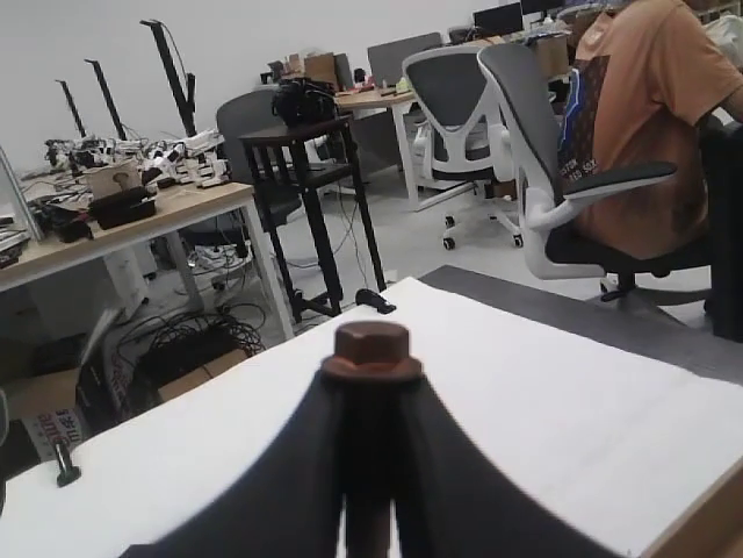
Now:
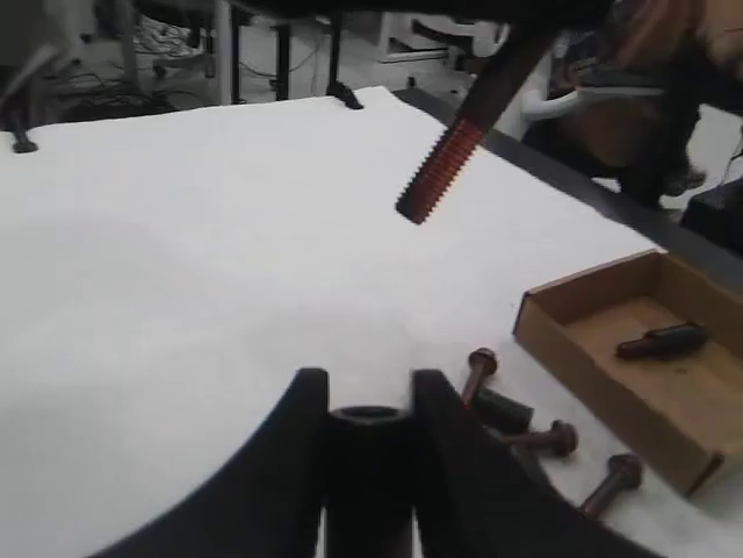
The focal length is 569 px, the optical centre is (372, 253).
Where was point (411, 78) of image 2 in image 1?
[449, 217]
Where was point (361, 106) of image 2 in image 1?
[393, 307]
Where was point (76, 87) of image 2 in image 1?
[148, 325]
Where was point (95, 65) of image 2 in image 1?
[162, 299]
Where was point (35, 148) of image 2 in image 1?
[78, 474]
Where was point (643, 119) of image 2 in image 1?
[693, 202]
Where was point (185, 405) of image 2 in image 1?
out of view
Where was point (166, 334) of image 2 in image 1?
out of view
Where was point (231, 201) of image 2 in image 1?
hidden
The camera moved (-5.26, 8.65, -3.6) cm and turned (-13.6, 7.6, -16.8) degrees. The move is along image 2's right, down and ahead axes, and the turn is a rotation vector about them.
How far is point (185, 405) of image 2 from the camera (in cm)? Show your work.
Same point in image 1: out of view, so can't triangulate
Estimated depth ≈ 33.6 cm
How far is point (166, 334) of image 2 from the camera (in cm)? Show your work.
Same point in image 1: out of view, so can't triangulate
Estimated depth ≈ 38.3 cm
